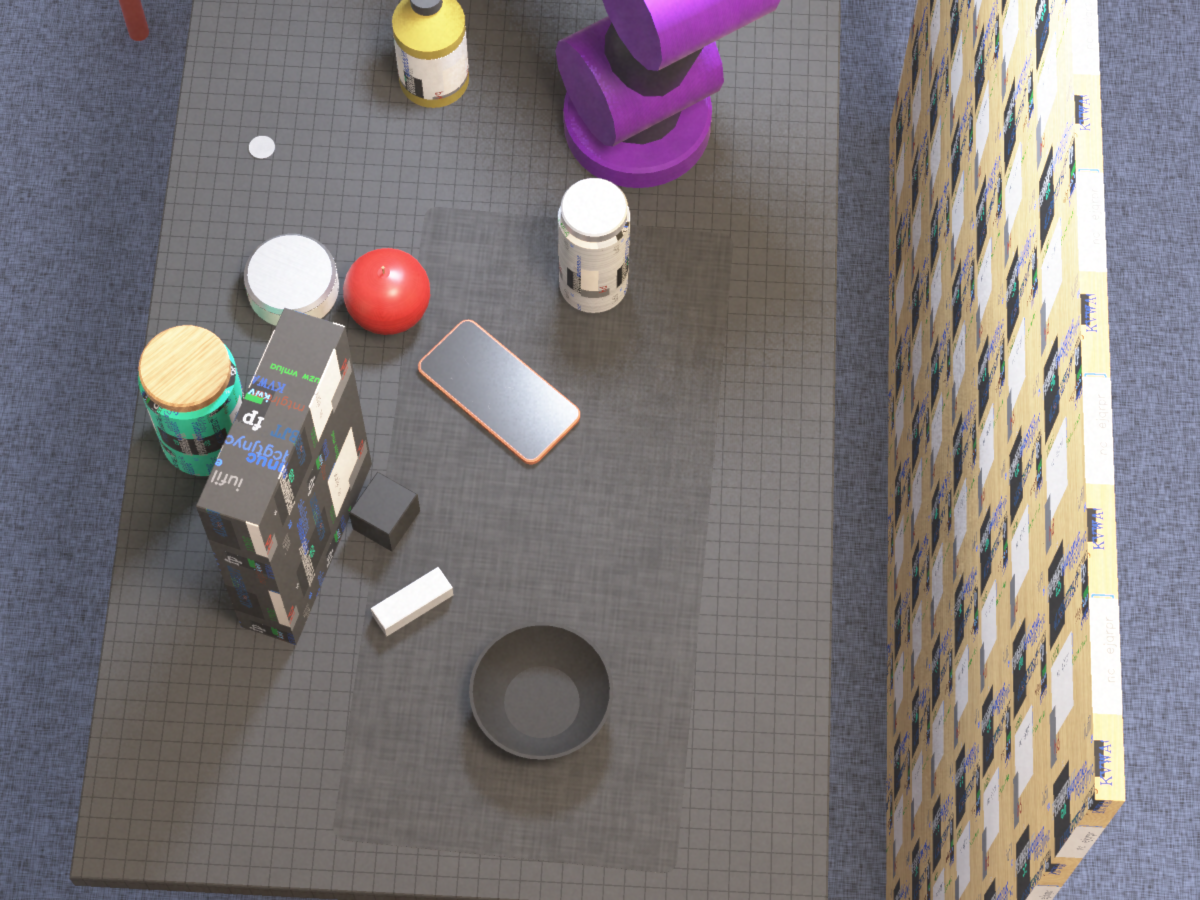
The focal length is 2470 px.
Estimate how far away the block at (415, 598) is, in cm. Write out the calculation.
Physical span ≈ 7.0 cm
Edges: (378, 622), (446, 580)
Span in pixels = √((446 - 378)² + (622 - 580)²) = 80 px
Depth = focal length · physical span / span in pixels = 2470 · 7.0 / 80 = 216.1 cm
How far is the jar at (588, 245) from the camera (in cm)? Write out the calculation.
Physical span ≈ 6.1 cm
Edges: (559, 245), (628, 245)
Span in pixels = 628 - 559 = 69 px
Depth = focal length · physical span / span in pixels = 2470 · 6.1 / 69 = 218.4 cm
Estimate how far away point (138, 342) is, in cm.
321.0
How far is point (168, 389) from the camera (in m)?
2.092
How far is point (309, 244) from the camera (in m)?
2.278
